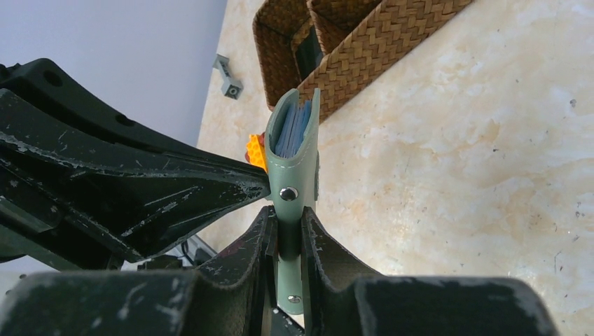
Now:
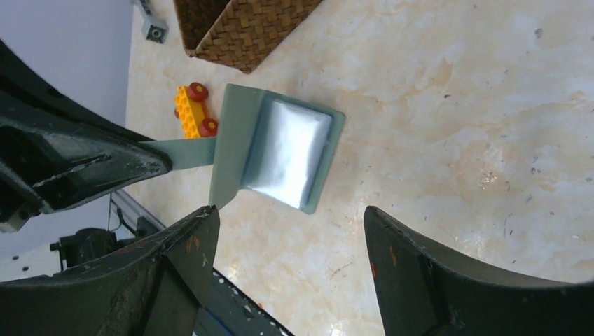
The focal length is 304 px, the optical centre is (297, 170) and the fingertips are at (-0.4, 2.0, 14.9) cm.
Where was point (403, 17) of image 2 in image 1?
[455, 86]
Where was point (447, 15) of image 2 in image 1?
[494, 87]
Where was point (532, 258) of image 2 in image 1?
[583, 292]
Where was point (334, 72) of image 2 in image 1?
[394, 128]
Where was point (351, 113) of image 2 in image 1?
[409, 161]
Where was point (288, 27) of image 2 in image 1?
[354, 91]
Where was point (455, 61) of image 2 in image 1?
[502, 123]
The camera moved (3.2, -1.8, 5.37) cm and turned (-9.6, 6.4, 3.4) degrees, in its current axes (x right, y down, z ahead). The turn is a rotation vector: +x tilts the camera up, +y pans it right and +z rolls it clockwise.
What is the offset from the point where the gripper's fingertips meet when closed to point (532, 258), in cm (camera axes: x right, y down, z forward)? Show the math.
Match in image 1: (583, 292)
Lens distortion: small
Corrected for the turn = (583, 292) rotated by (9.6, -6.4, -3.4) degrees = (519, 214)
Disparity in y = 214 − 258 = -44 px
Pixels from centre = 214 − 170 = 44 px
Depth = (focal length × move down − pixels from centre × move ahead) ÷ disparity = (304 × (-1.8) − 44 × 5.37) ÷ (-44) = (-547.2 − 236.28) ÷ (-44) = -783.48 ÷ (-44) = 17.8 cm
Right of the camera ≈ 14.0 cm
Down from the camera ≈ 5.3 cm
From the fingertips = (right, down, depth) − fingertips = (14.0, 5.3, 17.8) − (-0.4, 2.0, 14.9) = (14.4, 3.3, 2.9) cm
Between the fingers? no
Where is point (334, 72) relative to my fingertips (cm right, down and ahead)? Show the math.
Match in image 1: (394, 128)
Lens distortion: small
Corrected for the turn = (394, 128) rotated by (9.6, -6.4, -3.4) degrees = (357, 72)
Disparity in x = 357 − 334 = 23 px
Pixels from centre = 357 − 297 = 60 px
Depth = (focal length × move right − pixels from centre × move ahead) ÷ disparity = (304 × 3.2 − 60 × 5.37) ÷ 23 = (972.8 − 322.2) ÷ 23 = 650.6 ÷ 23 = 28.3 cm
Right of the camera = (x − centre x) × depth ÷ focal length = (334 − 297) × 28.3 ÷ 304 = 3.4 cm
Down from the camera = (y − centre y) × depth ÷ focal length = (72 − 170) × 28.3 ÷ 304 = -9.1 cm
From the fingertips = (right, down, depth) − fingertips = (3.4, -9.1, 28.3) − (-0.4, 2.0, 14.9) = (3.8, -11.1, 13.4) cm
Between the fingers? no
